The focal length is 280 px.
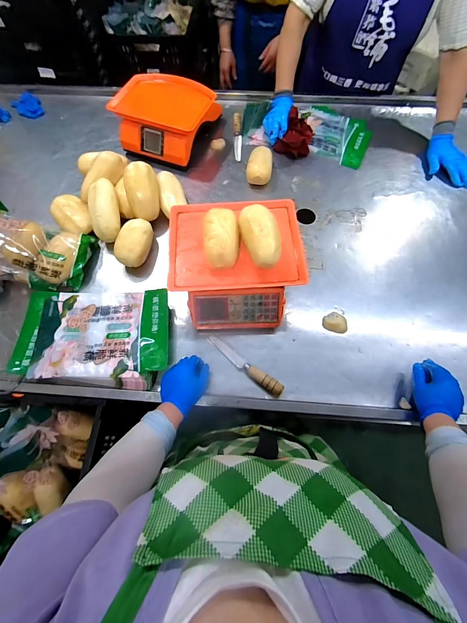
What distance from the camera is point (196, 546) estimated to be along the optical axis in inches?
7.99

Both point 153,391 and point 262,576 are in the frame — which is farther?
point 153,391

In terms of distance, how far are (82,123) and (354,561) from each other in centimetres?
136.8

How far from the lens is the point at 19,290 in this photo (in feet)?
2.42

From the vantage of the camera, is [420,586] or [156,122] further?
[156,122]

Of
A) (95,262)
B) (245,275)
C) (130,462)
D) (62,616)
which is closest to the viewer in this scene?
(62,616)

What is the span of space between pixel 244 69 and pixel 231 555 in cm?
169.4

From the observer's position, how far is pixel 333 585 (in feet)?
0.62

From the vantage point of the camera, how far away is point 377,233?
82.2 centimetres

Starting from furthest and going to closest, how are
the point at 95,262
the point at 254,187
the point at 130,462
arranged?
the point at 254,187 > the point at 95,262 > the point at 130,462

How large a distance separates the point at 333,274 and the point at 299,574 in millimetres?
669

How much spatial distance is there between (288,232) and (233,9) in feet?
4.09

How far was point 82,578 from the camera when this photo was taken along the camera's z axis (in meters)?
0.20

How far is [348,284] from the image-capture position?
748 mm

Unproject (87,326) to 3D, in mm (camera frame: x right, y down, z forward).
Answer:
(-346, 36, 654)

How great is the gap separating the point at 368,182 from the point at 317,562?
1.01 m

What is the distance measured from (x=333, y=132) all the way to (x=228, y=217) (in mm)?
675

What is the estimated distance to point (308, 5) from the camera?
2.818ft

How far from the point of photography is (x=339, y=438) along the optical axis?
1483mm

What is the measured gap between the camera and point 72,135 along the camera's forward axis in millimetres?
999

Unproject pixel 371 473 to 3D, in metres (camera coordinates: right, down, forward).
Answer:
(0.663, 0.779, 1.332)

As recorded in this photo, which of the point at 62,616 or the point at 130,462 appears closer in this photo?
the point at 62,616

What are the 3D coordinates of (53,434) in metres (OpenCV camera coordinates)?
(-0.421, 0.288, 0.649)
